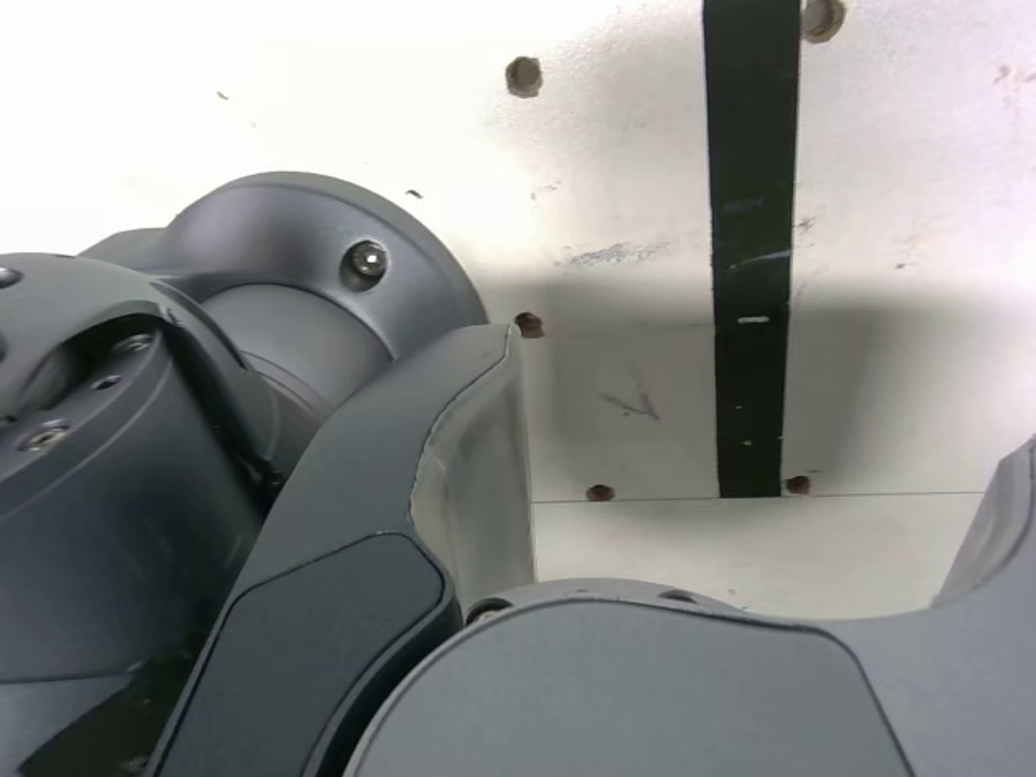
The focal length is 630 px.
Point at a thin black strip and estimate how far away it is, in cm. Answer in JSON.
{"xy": [750, 33], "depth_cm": 13.5}
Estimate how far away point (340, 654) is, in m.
0.06
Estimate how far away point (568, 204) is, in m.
0.16
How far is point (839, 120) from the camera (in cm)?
14.1
